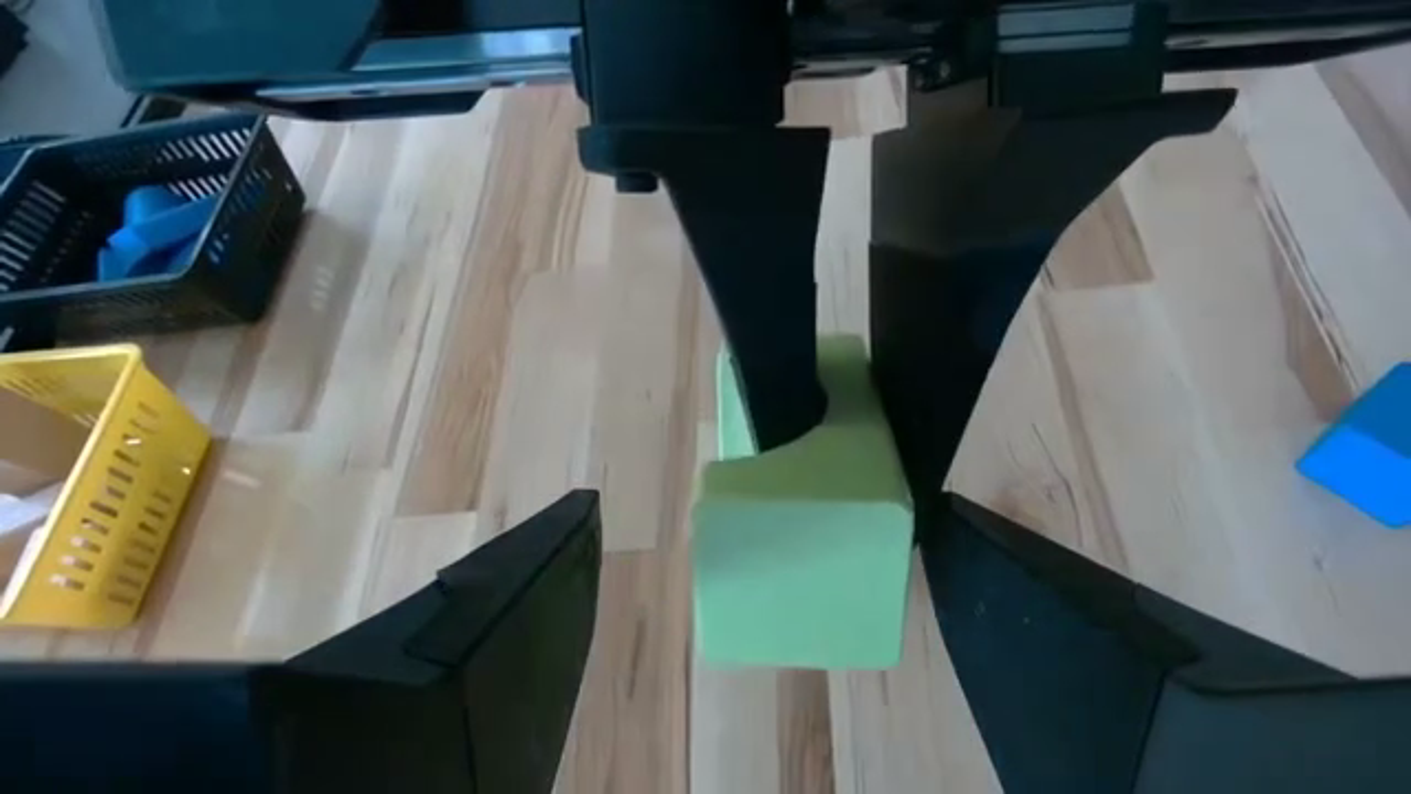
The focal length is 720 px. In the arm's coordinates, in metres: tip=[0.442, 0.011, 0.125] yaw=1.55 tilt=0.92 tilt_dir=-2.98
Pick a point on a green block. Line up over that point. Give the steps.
Green block: at (805, 561)
Spot straight below the gripper: (777, 527)
Offset right in the image ≈ 0.004 m
Offset up in the image ≈ -0.007 m
Image right, in the arm's axes = (cos(yaw), sin(yaw)) = (cos(1.55), sin(1.55)) = (0.021, 1.000)
Image up, in the arm's axes = (-sin(yaw), cos(yaw)) = (-1.000, 0.021)
Move = offset right * image right + offset up * image up = 0.004 * (0.021, 1.000) + (-0.007) * (-1.000, 0.021) = (0.007, 0.004) m
Target = tip + move = (0.442, 0.011) + (0.007, 0.004) = (0.449, 0.015) m
Length of the move = sqrt(0.007^2 + 0.004^2) = 0.008 m
Already lined up (within 0.02 m)? 0.008 < 0.02, so yes
